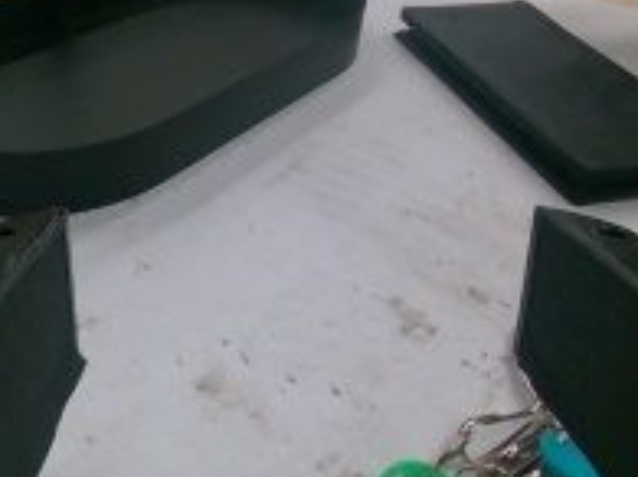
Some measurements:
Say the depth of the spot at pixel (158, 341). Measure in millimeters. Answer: 226mm.
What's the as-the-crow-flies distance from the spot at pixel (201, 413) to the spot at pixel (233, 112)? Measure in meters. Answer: 0.159m.
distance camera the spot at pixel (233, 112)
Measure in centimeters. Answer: 32.3cm.
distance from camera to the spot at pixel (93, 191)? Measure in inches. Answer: 10.7in.
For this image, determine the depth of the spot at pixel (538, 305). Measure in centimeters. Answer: 10.9cm.
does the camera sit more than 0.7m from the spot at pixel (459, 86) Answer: No.
